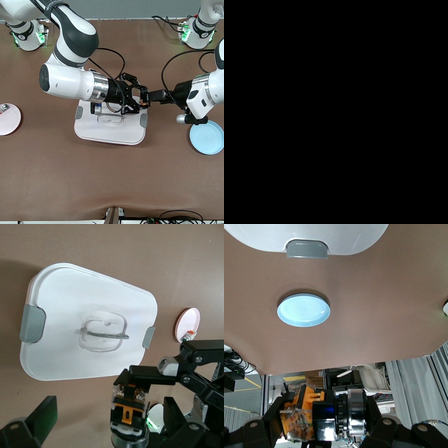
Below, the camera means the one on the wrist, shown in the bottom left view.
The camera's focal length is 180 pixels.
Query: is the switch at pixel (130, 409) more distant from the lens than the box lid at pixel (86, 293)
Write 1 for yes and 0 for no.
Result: 0
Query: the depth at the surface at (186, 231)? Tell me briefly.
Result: In camera coordinates, the surface at (186, 231) has a depth of 67.0 cm.
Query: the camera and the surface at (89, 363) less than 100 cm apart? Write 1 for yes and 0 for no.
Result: 1
